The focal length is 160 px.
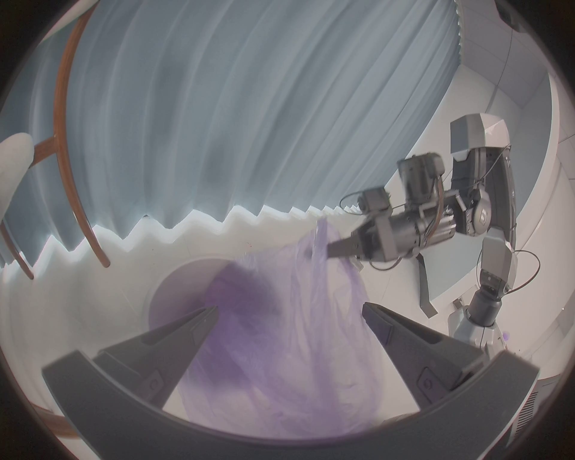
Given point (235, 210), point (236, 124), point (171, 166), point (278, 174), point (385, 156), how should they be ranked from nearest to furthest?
point (171, 166) → point (236, 124) → point (278, 174) → point (235, 210) → point (385, 156)

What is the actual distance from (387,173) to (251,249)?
5.742 ft

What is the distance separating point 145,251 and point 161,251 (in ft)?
0.183

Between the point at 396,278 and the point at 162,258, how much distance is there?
143.9cm

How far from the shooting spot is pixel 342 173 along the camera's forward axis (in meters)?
1.019

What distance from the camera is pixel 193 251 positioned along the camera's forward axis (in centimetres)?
51.8

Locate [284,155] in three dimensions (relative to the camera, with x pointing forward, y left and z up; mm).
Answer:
(598, 13, 308)

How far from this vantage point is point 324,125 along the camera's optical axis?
618 mm

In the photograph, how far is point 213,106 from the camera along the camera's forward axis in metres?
0.357

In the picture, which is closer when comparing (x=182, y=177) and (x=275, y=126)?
(x=182, y=177)

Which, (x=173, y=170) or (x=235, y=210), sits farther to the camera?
(x=235, y=210)

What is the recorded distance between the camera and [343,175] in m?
1.040

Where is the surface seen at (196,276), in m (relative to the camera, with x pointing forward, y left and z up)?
(0.272, 0.177, -0.089)

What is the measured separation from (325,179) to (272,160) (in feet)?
1.376

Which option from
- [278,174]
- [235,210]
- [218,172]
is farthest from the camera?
[235,210]

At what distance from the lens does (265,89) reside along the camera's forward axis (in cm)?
33.6

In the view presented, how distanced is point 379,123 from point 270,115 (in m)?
0.762

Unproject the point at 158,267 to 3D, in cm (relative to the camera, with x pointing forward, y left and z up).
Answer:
(40.9, 41.7, -12.0)

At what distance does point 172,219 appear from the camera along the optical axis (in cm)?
47.8

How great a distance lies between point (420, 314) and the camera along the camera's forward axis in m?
0.825

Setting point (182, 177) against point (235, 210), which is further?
point (235, 210)

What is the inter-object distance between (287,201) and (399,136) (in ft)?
3.960

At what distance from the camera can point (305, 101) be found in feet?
1.533
